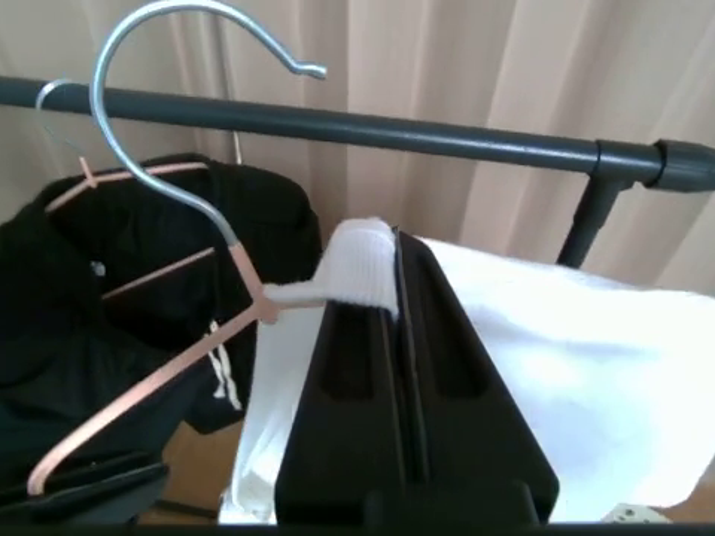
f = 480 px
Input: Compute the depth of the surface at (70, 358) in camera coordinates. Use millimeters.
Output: 464
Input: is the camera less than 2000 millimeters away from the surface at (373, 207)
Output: Yes.
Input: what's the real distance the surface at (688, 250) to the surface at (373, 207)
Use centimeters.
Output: 56.3
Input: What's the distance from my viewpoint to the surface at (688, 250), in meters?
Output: 0.859
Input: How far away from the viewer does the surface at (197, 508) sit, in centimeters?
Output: 123.6
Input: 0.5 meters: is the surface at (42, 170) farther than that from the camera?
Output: Yes.
